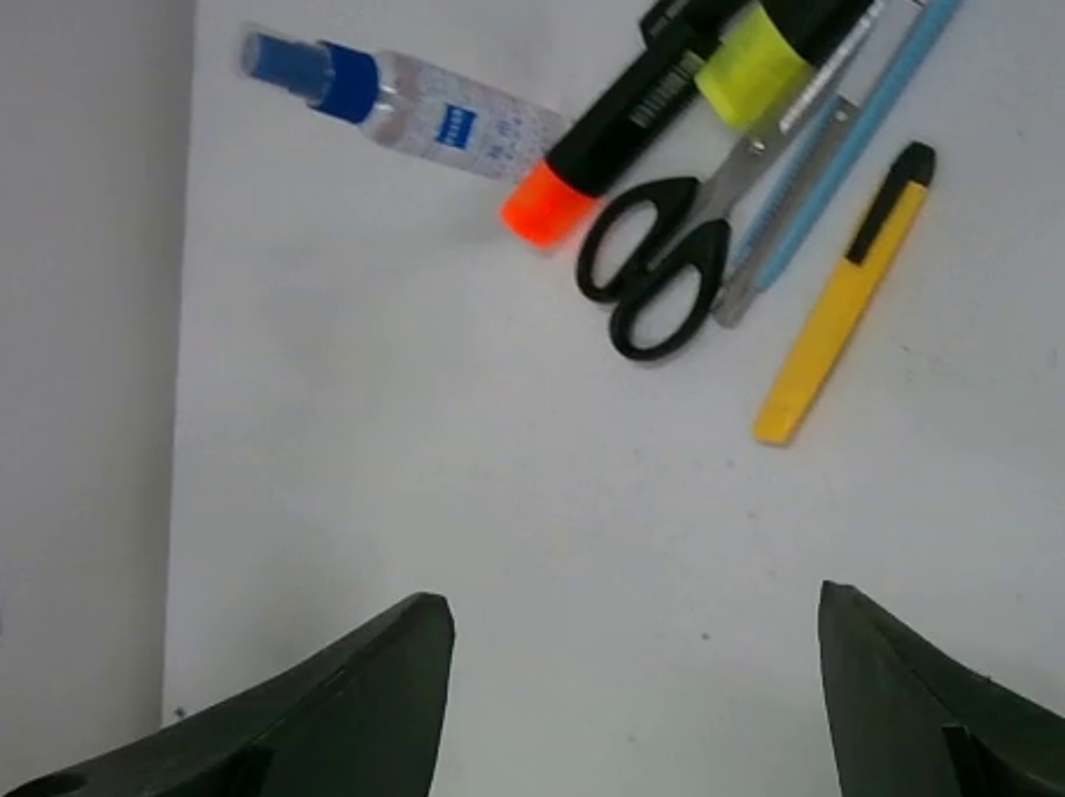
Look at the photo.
Locate the bottle with one point. It may not be in the frame, in which case answer 'absent'.
(408,101)
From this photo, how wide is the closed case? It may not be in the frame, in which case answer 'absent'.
absent
